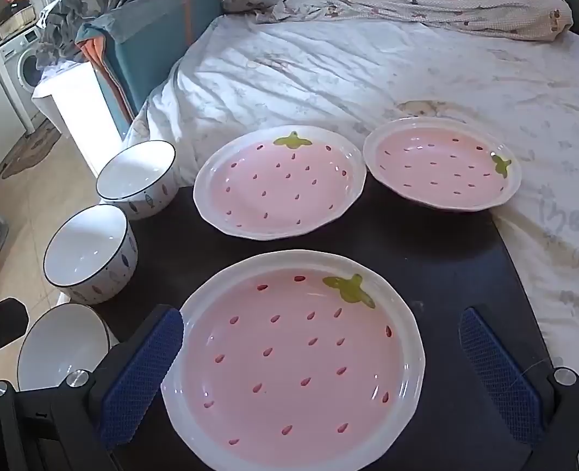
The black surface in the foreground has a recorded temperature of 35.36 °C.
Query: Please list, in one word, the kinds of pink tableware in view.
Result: Plates
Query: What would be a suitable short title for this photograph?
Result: Strawberry-Style Tableware on Black
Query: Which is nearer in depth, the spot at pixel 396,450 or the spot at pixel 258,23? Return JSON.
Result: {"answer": "spot at pixel 396,450"}
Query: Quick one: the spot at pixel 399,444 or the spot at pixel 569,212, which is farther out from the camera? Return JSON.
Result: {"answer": "spot at pixel 569,212"}
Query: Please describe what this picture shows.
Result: Three pink plates with a strawberry-like design and three white, dark-rimmed vessels are arranged on a black surface, with a pale sheet behind them and parts of a gripper at the edges.
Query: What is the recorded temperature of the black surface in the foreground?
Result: The recorded temperature of the black surface is 35.36 °C.
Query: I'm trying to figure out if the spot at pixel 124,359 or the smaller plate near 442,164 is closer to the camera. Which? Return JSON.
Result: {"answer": "spot at pixel 124,359"}
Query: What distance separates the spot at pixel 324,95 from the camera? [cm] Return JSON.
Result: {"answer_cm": 54.3}
